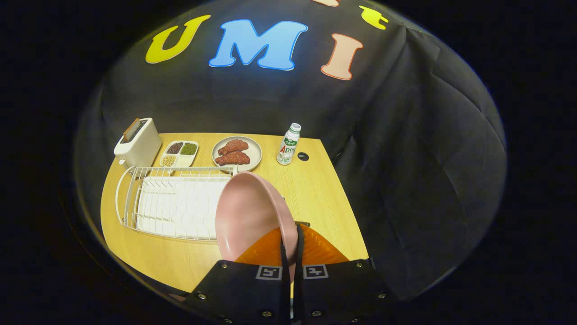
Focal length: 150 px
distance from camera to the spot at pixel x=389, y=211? 0.640 metres
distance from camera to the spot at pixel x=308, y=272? 0.061 metres
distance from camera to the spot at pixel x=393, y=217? 0.611 metres
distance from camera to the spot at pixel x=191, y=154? 0.503 metres
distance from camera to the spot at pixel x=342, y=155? 1.013 metres
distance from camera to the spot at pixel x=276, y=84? 0.531 metres
